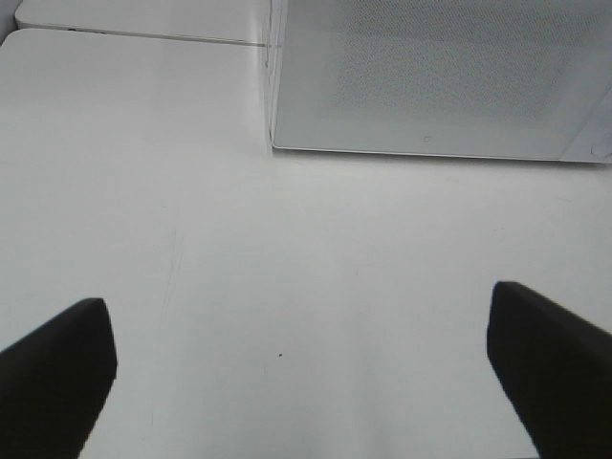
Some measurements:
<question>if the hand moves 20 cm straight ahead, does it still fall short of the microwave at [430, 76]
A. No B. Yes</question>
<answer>B</answer>
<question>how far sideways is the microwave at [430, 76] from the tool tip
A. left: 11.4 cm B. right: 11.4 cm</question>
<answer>B</answer>
